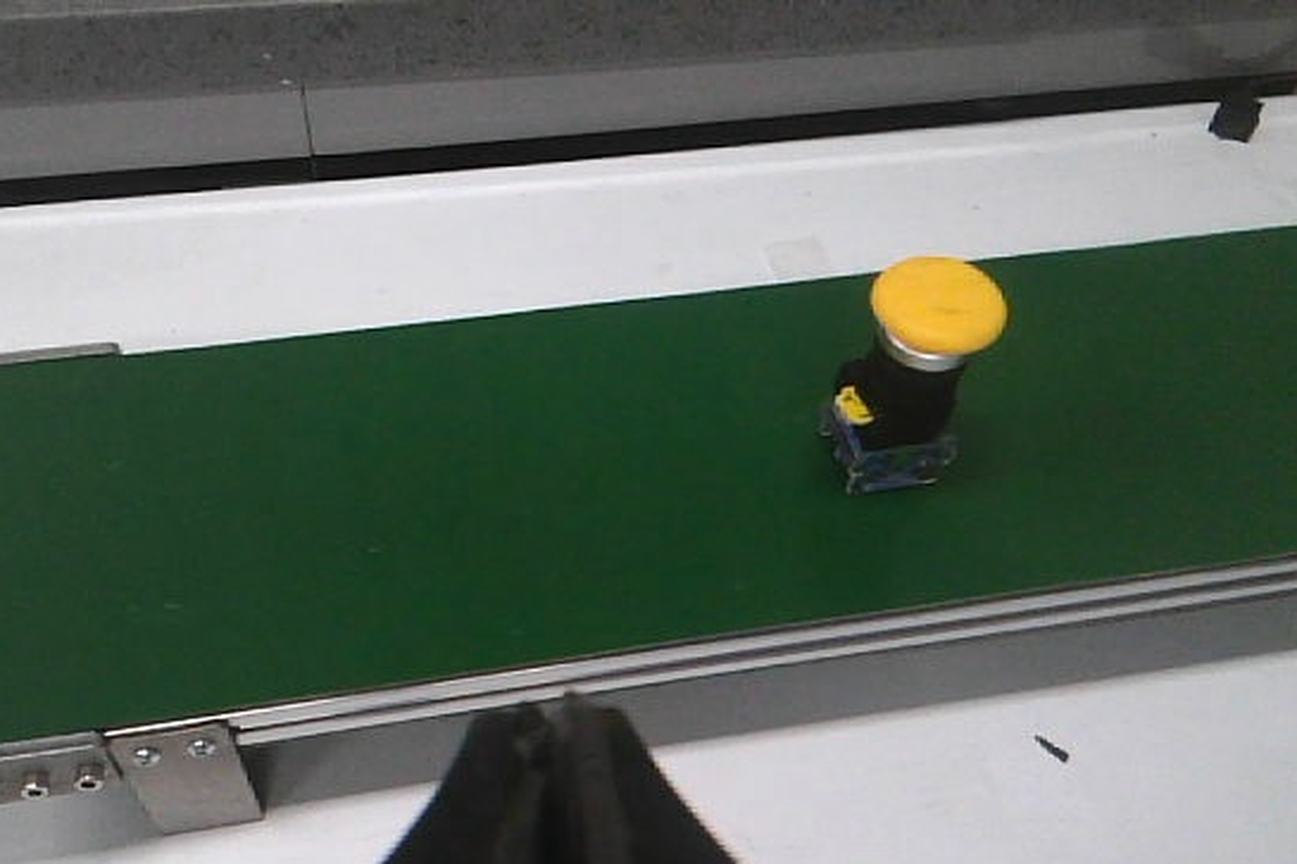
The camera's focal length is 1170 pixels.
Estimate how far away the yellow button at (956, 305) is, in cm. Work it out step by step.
Physical size ~ 3.8 cm
Endpoints: (872, 305), (1005, 305)
Size in the image = 1005 - 872 = 133 px
Depth = focal length * physical size / size in the image = 1170 * 3.8 / 133 = 33.4 cm
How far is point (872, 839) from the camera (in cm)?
39.9
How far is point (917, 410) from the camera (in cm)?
36.8
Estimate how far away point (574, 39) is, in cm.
55.0
